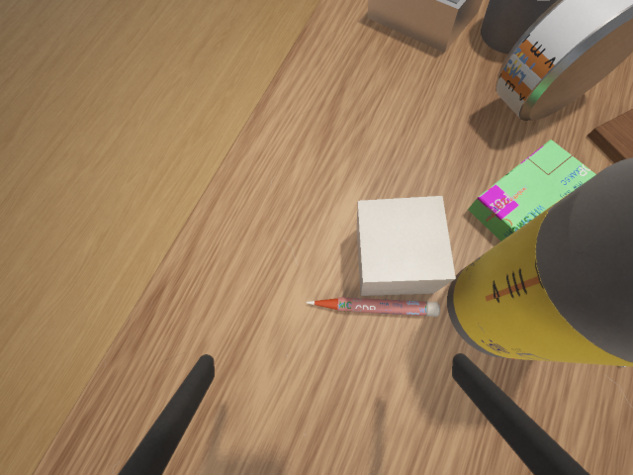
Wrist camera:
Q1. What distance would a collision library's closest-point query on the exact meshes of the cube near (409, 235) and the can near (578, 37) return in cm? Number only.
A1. 9.4

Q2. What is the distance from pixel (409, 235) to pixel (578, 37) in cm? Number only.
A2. 14.3

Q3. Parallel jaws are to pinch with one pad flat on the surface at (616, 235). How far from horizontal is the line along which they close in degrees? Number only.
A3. 26

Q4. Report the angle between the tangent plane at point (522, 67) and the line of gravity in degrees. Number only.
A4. 13

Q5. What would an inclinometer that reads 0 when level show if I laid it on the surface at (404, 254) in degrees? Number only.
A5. 0

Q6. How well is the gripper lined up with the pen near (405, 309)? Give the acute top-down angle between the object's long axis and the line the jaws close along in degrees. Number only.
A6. 4

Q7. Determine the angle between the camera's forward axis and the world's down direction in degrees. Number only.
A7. 20

